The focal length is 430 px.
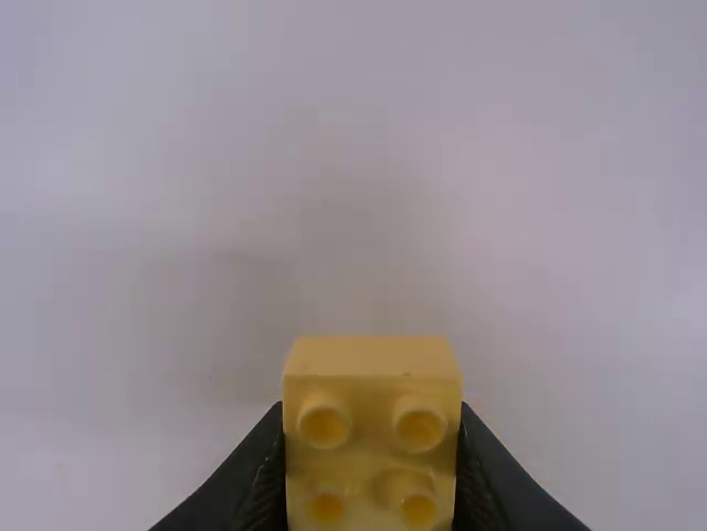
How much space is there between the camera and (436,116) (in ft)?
0.410

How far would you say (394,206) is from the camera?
0.129 metres

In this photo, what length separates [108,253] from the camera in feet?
0.440

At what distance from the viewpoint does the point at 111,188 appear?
0.430ft

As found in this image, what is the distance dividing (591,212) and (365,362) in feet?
0.284

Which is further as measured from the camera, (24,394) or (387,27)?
(24,394)

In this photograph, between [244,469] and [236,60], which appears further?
[236,60]

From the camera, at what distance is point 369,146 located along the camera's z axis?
127mm

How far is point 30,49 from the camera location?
0.125 meters

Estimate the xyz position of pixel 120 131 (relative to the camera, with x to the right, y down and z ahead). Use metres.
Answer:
(-0.073, -0.042, 0.128)

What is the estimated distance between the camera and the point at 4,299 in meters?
0.137

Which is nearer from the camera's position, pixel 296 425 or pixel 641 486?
pixel 296 425

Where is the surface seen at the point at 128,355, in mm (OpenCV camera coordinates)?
(-76, 28, 139)

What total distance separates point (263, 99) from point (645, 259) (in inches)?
4.88

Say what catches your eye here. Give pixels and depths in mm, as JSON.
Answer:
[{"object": "small yellow block", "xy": [372, 430], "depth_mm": 81}]

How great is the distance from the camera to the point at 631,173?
12.6 centimetres

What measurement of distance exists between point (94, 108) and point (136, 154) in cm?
1.8

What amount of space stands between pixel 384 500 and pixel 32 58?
0.153 meters
